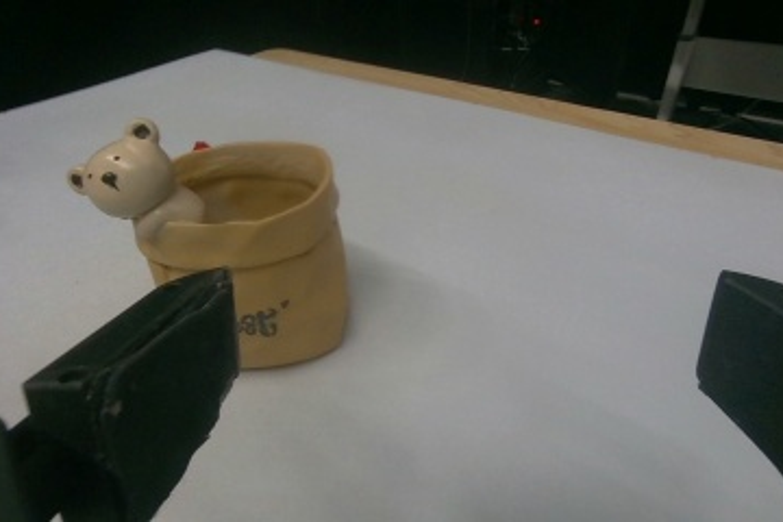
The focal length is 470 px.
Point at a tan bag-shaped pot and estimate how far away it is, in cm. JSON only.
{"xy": [268, 233], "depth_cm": 16.3}
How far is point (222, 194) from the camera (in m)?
0.21
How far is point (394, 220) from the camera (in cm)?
29.3
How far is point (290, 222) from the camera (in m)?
0.17
